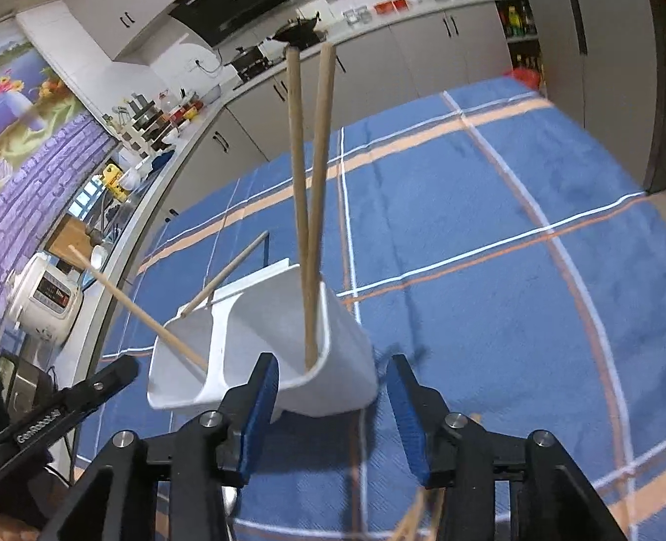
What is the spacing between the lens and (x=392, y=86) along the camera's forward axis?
171.8cm

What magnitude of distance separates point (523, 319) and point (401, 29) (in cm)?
196.5

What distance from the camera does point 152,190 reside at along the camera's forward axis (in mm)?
1089

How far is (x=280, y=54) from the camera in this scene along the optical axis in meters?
1.81

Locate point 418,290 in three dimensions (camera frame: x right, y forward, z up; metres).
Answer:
(0.070, 0.242, -0.016)

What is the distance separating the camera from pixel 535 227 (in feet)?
0.72

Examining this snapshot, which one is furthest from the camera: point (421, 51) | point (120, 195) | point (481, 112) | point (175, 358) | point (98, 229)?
point (421, 51)

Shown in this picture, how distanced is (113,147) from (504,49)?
2.62m

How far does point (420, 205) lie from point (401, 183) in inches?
1.89

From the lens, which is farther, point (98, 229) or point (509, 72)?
point (509, 72)

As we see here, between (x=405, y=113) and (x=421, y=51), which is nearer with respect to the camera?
(x=405, y=113)

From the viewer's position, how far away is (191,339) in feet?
0.72

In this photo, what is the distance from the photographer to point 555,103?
124.6 cm

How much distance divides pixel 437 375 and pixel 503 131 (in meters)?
0.30

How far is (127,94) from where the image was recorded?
5.160ft

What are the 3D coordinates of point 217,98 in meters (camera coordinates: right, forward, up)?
(-0.858, 1.893, 1.291)

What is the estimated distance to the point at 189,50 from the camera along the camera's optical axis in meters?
1.78

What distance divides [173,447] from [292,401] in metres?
0.10

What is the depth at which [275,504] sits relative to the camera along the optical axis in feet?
0.60

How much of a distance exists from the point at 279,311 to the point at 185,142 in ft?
5.11

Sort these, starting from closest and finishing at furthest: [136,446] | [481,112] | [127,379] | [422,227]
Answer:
1. [136,446]
2. [127,379]
3. [422,227]
4. [481,112]

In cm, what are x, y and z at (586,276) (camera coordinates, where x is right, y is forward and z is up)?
(19.4, 17.3, -0.2)

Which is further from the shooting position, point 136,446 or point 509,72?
point 509,72
